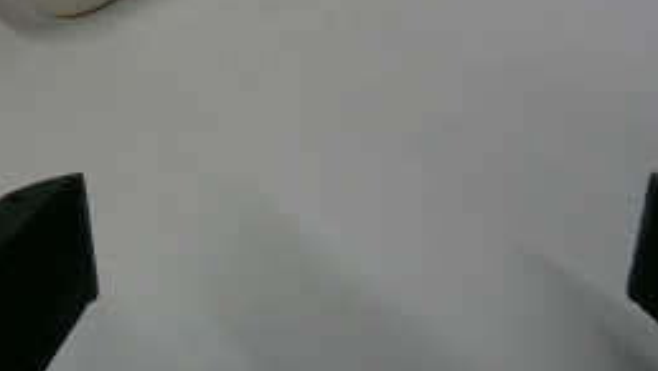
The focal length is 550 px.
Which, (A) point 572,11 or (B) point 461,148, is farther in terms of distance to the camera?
(A) point 572,11

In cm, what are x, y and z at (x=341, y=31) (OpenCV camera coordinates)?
(0.4, -4.7, 16.7)

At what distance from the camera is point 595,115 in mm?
136

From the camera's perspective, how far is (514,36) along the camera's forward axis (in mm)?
155

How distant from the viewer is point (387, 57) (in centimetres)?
15.8

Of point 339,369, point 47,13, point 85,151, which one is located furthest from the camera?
point 47,13

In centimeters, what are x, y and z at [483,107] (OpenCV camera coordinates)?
(4.0, -2.0, 14.2)

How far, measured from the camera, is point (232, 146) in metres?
0.148

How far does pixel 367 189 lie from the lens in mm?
134

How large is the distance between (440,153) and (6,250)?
98mm

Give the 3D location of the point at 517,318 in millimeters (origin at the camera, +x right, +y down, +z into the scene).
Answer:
(37, 26, 111)

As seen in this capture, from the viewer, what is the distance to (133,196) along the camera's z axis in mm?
143

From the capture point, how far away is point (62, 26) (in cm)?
19.2

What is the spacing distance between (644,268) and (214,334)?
3.21 inches

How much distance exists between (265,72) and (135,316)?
78 mm

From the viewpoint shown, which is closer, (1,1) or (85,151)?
(85,151)

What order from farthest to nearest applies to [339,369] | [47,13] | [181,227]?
[47,13] > [181,227] > [339,369]

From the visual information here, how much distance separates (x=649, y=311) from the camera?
0.092 meters

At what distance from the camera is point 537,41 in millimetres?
153

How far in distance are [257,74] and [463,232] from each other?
7.7cm

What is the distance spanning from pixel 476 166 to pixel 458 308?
1.42 inches

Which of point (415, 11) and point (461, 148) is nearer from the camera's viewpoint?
point (461, 148)
